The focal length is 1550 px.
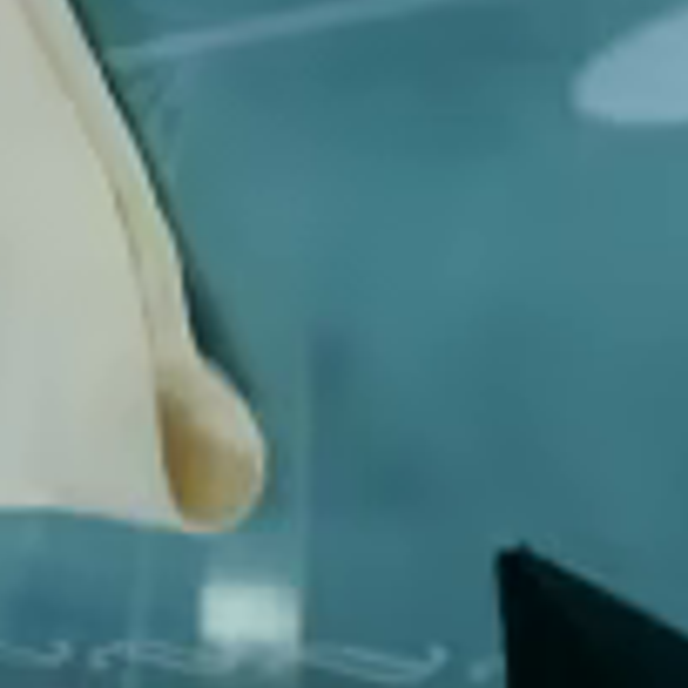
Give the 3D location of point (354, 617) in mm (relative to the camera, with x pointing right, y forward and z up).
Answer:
(2, 267, -47)

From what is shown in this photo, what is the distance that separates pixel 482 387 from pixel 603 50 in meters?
0.06

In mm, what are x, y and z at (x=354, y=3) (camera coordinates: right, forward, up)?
(1, 188, 42)

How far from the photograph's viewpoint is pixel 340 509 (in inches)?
9.80

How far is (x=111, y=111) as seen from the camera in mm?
206

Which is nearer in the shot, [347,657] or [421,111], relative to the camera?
[421,111]

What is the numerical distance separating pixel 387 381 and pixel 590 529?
0.04 m

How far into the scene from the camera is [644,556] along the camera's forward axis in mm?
239

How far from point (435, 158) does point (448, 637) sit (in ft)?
0.32

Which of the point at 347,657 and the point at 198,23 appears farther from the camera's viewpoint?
the point at 347,657

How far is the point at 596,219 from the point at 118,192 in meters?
0.07

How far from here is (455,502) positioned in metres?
0.24

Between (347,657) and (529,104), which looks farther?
(347,657)

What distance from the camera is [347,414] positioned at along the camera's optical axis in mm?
235

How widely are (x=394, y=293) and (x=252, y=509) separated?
0.06 metres

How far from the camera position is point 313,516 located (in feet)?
0.82

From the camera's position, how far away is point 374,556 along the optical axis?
0.26 meters

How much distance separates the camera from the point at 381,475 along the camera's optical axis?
0.793 ft

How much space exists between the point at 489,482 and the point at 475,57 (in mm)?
74

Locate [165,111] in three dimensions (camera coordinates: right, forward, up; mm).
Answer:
(-24, 205, 31)

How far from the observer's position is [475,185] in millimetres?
201
